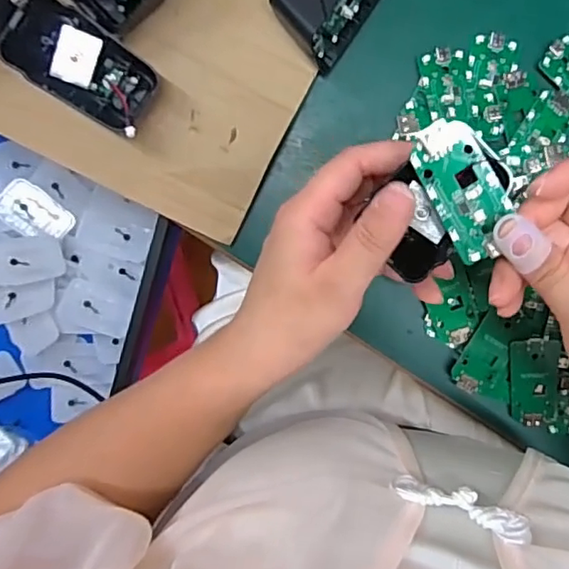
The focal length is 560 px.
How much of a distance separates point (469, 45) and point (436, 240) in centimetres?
15.4

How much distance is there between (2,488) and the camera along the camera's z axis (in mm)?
336

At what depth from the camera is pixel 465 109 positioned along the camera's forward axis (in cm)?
33.1

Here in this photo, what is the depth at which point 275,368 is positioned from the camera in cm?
25.8

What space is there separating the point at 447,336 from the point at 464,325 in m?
0.01

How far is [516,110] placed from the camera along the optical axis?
0.33 m

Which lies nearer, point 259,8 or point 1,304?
point 259,8

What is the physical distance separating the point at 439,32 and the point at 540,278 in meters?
0.19

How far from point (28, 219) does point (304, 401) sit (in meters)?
0.39

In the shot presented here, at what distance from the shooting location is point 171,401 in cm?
29.5

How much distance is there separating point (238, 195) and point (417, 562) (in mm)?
232

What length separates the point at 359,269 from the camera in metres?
0.24

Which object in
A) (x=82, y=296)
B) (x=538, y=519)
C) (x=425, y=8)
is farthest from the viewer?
(x=82, y=296)

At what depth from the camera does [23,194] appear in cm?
63.9

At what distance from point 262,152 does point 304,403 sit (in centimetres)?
16.5

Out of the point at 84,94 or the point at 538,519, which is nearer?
the point at 538,519

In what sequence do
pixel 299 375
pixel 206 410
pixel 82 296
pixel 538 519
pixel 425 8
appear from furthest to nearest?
pixel 82 296 > pixel 299 375 > pixel 425 8 > pixel 206 410 > pixel 538 519

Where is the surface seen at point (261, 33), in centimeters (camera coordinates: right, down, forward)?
(-1.0, -14.8, 34.3)

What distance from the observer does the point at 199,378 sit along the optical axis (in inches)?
11.24

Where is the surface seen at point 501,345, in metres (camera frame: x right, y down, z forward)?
(0.142, 0.040, 0.342)

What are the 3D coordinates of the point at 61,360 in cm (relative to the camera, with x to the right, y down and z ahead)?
(-22.3, 8.1, 65.9)

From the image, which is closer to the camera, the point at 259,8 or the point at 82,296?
the point at 259,8

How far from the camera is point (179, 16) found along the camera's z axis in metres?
0.35
